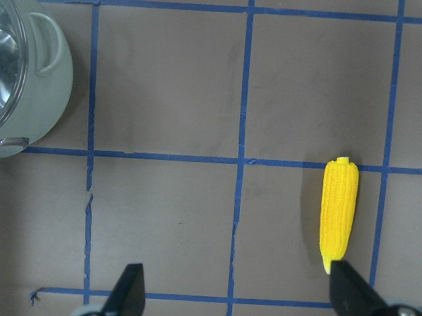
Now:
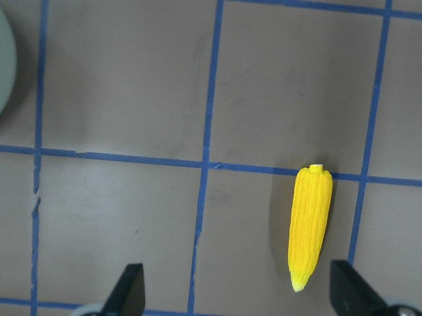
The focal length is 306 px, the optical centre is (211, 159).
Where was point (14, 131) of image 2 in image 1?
[69, 135]
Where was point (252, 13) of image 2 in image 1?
[280, 24]
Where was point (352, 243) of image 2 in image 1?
[377, 229]
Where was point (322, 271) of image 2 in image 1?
[350, 256]
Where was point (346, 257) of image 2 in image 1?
[372, 243]
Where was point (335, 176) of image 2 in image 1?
[360, 167]
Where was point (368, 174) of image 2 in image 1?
[390, 166]
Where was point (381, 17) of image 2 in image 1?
[394, 24]
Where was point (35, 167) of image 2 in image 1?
[88, 167]
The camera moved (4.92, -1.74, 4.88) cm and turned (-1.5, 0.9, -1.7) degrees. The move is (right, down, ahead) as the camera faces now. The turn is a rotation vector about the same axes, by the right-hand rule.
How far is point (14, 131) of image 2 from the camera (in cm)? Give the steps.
Same point in image 1: (69, 135)
Lens distortion: small
Corrected for the turn = (69, 135) rotated by (1.5, -0.9, 1.7) degrees = (64, 122)
Parallax in x = 64 - 14 = 50 px
Pixels from centre = 64 - 211 = -147 px
Depth = (focal length * move right - pixels from centre * move ahead) / parallax = (306 * 4.92 - (-147) * 4.88) / 50 = (1505.52 - (-717.36)) / 50 = 2222.88 / 50 = 44.5 cm
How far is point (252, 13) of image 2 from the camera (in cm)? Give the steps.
Same point in image 1: (280, 24)
Lens distortion: small
Corrected for the turn = (280, 24) rotated by (1.5, -0.9, 1.7) degrees = (280, 17)
Parallax in x = 280 - 252 = 28 px
Pixels from centre = 280 - 211 = 69 px
Depth = (focal length * move right - pixels from centre * move ahead) / parallax = (306 * 4.92 - 69 * 4.88) / 28 = (1505.52 - 336.72) / 28 = 1168.8 / 28 = 41.7 cm
